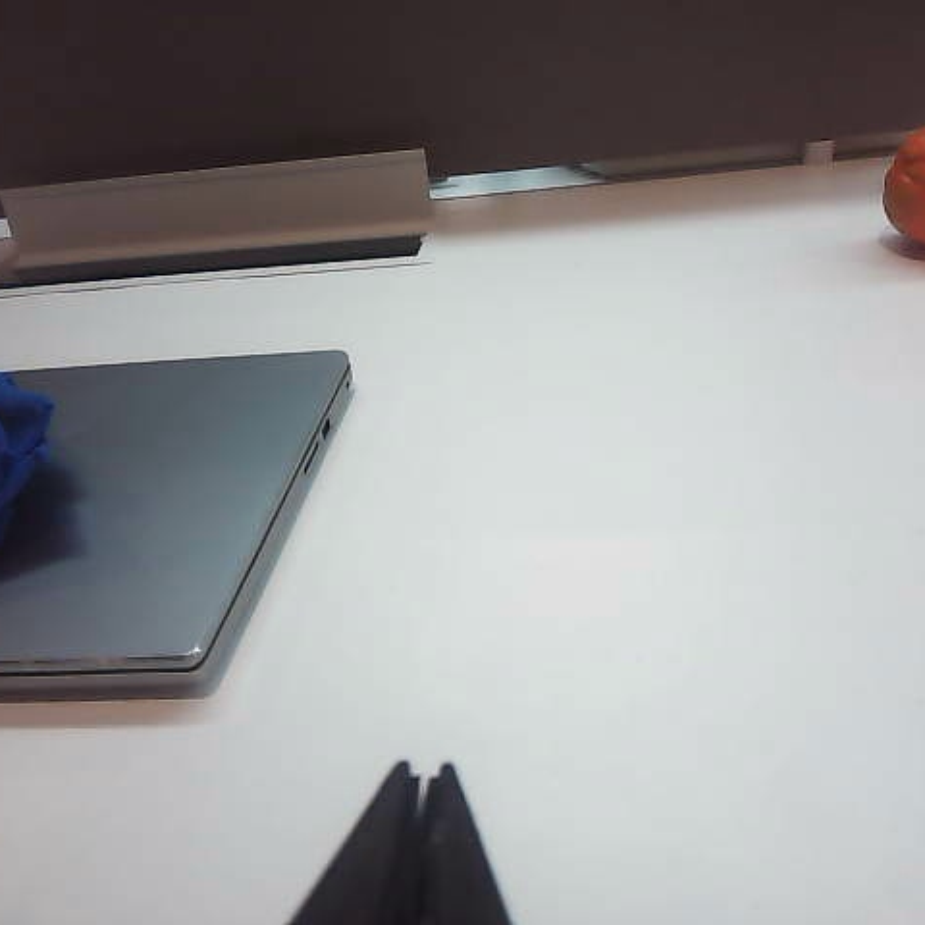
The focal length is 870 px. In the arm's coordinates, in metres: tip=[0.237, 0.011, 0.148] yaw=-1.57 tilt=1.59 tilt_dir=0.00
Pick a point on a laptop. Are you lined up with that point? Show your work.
Laptop: pixel (151, 505)
Going straight down, the gripper lands: below the picture
Gap right in the picture ≈ -0.157 m
Gap up in the picture ≈ 0.239 m
Picture right, in the arm's axes = (cos(yaw), sin(yaw)) = (cos(-1.57), sin(-1.57)) = (0.001, -1.000)
Picture up, in the arm's axes = (-sin(yaw), cos(yaw)) = (1.000, 0.001)
Move = gap right × picture right + gap up × picture up = -0.157 × (0.001, -1.000) + 0.239 × (1.000, 0.001) = (0.239, 0.157) m
Target = tip + move = (0.237, 0.011) + (0.239, 0.157) = (0.476, 0.168) m
Length of the move = √(0.239² + 0.157²) = 0.286 m
Lined up (within 0.02 m)? 0.286 ≥ 0.02, so no
